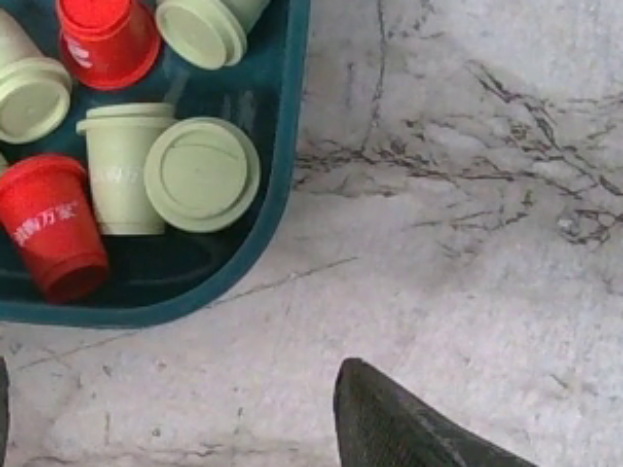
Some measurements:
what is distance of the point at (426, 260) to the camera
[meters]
0.292 meters.
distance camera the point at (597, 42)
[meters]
0.305 meters.
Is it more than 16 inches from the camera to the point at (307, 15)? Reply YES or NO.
NO.
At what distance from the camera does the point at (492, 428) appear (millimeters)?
282 millimeters.
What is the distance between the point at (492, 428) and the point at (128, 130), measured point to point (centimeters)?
15.8 centimeters.
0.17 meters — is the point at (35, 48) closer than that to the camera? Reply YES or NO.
NO.
